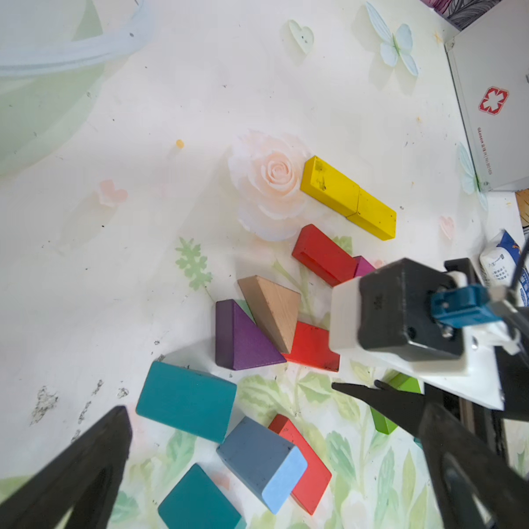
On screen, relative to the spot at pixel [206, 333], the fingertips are lower.
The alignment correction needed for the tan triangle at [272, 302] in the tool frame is 0.5 centimetres to the left and 3.3 centimetres down.
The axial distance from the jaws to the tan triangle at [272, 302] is 11.0 centimetres.
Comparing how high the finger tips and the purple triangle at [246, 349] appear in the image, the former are lower.
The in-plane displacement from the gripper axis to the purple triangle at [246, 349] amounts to 2.2 centimetres to the left and 4.8 centimetres down.
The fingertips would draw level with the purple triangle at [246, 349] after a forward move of 8.2 centimetres.
